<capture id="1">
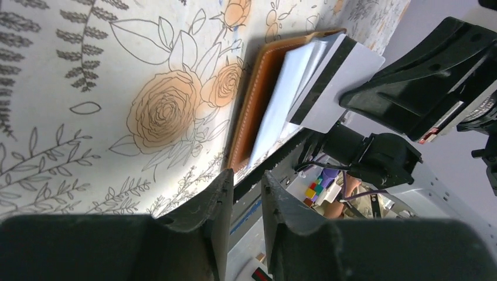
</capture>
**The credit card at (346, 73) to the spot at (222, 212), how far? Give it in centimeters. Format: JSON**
{"value_cm": 17.5}

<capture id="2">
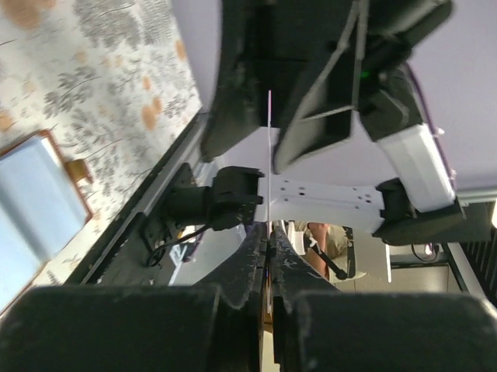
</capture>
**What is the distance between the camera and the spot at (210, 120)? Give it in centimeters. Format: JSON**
{"value_cm": 20.7}

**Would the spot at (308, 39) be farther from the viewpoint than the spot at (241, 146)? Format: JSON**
{"value": false}

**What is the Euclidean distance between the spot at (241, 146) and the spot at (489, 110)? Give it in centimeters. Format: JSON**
{"value_cm": 55.9}

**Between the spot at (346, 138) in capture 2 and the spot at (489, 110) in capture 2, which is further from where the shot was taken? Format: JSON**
{"value": "spot at (489, 110) in capture 2"}

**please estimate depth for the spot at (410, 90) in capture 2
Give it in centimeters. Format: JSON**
{"value_cm": 30.6}

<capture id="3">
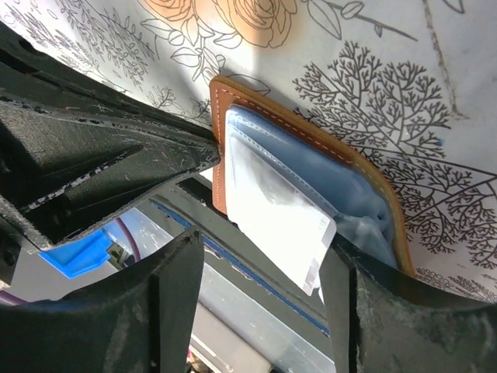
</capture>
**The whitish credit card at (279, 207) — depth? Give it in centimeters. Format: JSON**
{"value_cm": 12.7}

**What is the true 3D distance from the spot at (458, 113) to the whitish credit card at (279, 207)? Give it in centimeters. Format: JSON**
{"value_cm": 6.7}

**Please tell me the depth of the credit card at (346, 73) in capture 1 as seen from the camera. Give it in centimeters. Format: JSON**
{"value_cm": 21.4}

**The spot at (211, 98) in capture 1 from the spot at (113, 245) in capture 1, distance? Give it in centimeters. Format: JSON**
{"value_cm": 11.0}

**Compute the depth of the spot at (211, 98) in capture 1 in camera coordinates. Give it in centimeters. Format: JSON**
{"value_cm": 13.5}

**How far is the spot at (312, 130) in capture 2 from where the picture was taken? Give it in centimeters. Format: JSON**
{"value_cm": 20.9}

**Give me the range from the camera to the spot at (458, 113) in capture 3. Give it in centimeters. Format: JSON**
{"value_cm": 7.8}

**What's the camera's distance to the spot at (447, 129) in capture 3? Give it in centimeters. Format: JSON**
{"value_cm": 8.2}

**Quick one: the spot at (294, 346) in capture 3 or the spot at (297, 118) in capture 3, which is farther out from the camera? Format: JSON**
{"value": "spot at (294, 346) in capture 3"}

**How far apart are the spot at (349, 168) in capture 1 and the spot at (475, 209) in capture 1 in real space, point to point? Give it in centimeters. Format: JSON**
{"value_cm": 44.7}

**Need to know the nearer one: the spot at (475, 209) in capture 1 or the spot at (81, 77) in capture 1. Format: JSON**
{"value": "spot at (81, 77) in capture 1"}

